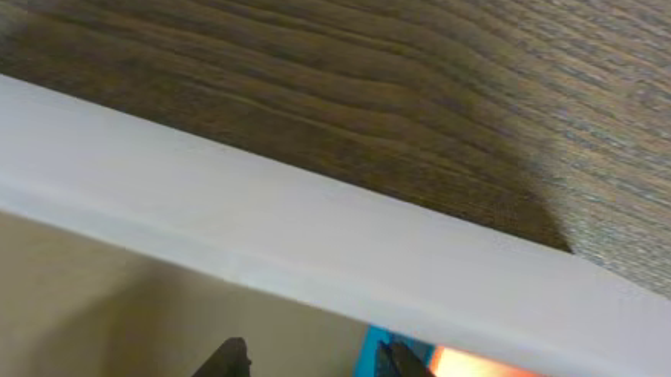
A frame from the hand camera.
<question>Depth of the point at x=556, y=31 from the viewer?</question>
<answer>The depth is 14.1 centimeters.</answer>
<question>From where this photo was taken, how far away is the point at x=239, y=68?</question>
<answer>13.7 centimeters from the camera.</answer>
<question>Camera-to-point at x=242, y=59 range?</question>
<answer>It's about 13.7 centimeters away.</answer>
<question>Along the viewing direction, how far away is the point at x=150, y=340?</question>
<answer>That's 14.4 centimeters.</answer>
